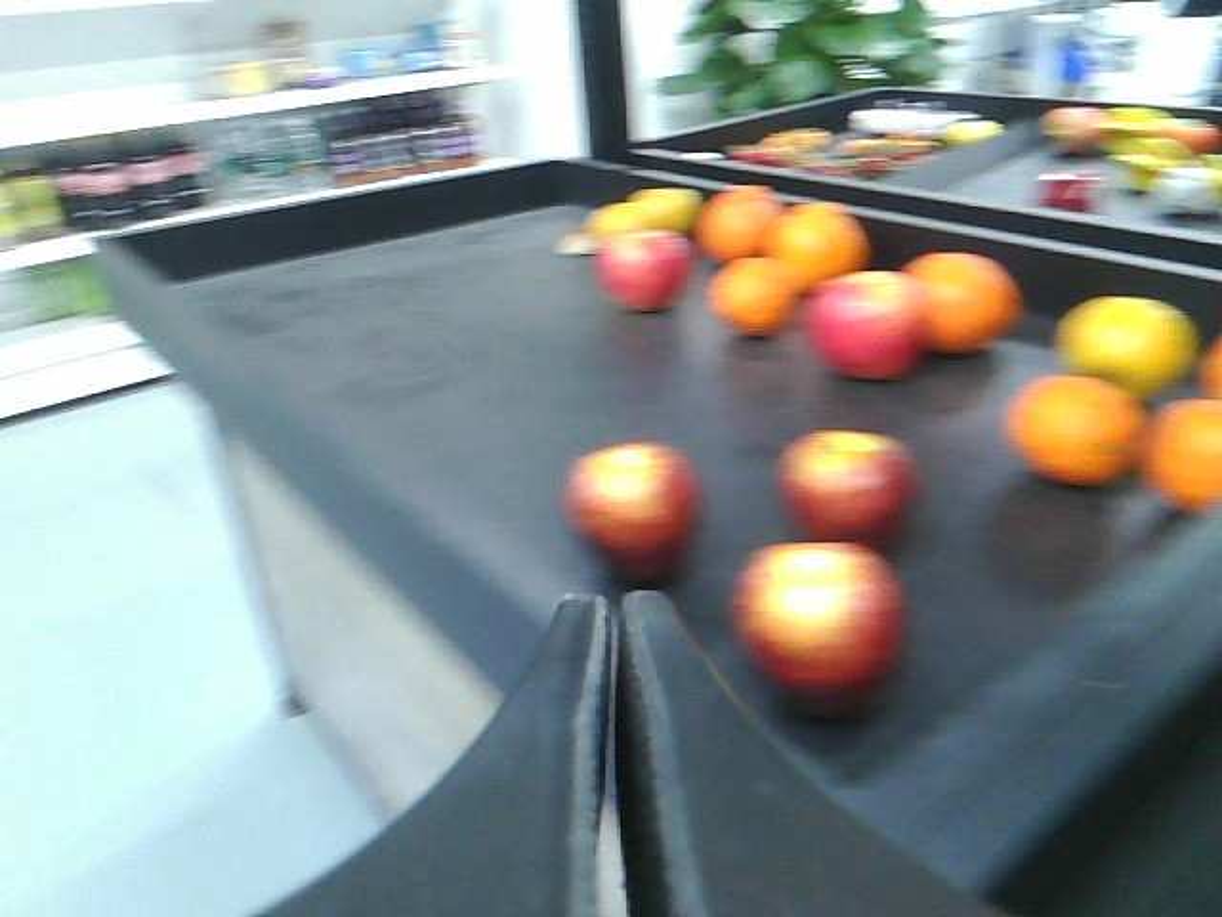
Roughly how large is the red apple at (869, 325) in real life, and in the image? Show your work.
True size: about 9.7 cm
Endpoints: (806, 325), (923, 325)
Size in pixels = 923 - 806 = 117 px
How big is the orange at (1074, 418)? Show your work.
True size: about 7.2 cm
Endpoints: (1064, 481), (1082, 377)
Size in pixels = sqrt((1082 - 1064)^2 + (481 - 377)^2) = 106 px
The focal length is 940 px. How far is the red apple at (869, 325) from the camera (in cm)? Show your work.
Depth = focal length * true size / size in pixels = 940 * 9.7 / 117 = 77.9 cm
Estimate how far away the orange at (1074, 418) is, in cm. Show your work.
Depth = focal length * true size / size in pixels = 940 * 7.2 / 106 = 63.8 cm
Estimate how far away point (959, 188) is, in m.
1.450
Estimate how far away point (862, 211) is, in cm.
109.4
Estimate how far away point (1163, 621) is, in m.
0.419
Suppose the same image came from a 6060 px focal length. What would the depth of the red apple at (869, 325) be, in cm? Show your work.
Depth = focal length * true size / size in pixels = 6060 * 9.7 / 117 = 502.4 cm
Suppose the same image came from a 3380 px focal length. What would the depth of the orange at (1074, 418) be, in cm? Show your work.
Depth = focal length * true size / size in pixels = 3380 * 7.2 / 106 = 229.6 cm
